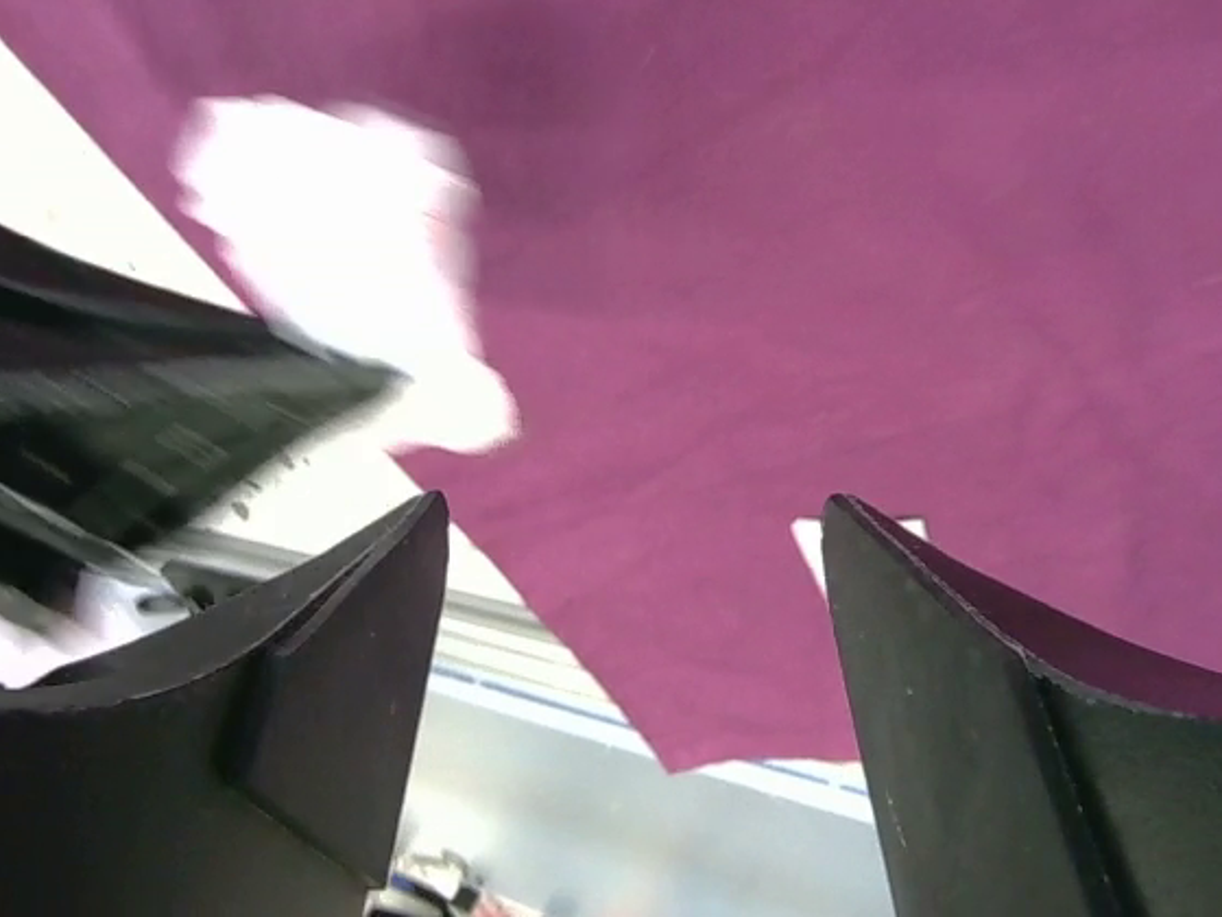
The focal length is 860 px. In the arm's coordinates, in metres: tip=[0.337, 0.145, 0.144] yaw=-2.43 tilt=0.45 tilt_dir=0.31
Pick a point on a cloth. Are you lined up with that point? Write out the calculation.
Cloth: pixel (902, 186)
Spot straight below the gripper: (830, 193)
Error right in the image ≈ 0.019 m
Error up in the image ≈ 0.006 m
Image right, in the arm's axes = (cos(yaw), sin(yaw)) = (cos(-2.43), sin(-2.43)) = (-0.757, -0.653)
Image up, in the arm's axes = (-sin(yaw), cos(yaw)) = (0.653, -0.757)
Move = error right × image right + error up × image up = 0.019 × (-0.757, -0.653) + 0.006 × (0.653, -0.757) = (-0.010, -0.017) m
Target = tip + move = (0.337, 0.145) + (-0.010, -0.017) = (0.327, 0.128) m
Length of the move = √((-0.010)² + (-0.017)²) = 0.01972 m
Lined up (within 0.02 m)? 0.01972 < 0.02, so yes
